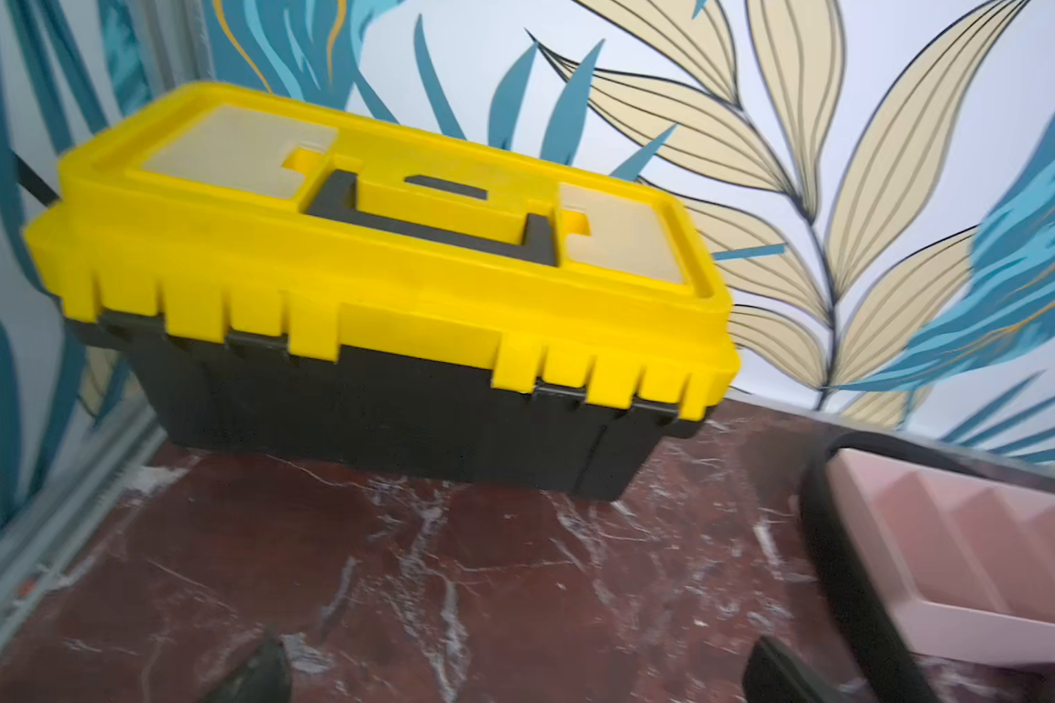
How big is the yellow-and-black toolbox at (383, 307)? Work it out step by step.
True span: about 34.5 cm
Opposite edges: (30, 223), (727, 390)
Span in pixels = sqrt((727 - 30)^2 + (390 - 223)^2) = 717 px
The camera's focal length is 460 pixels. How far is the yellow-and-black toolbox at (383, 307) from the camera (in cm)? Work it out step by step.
Distance = focal length * true span / span in pixels = 460 * 34.5 / 717 = 22.1 cm
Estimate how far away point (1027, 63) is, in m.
0.33
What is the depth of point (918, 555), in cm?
37.0
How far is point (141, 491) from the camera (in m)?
0.30
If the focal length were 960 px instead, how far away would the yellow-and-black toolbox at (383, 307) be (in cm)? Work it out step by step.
Distance = focal length * true span / span in pixels = 960 * 34.5 / 717 = 46.2 cm
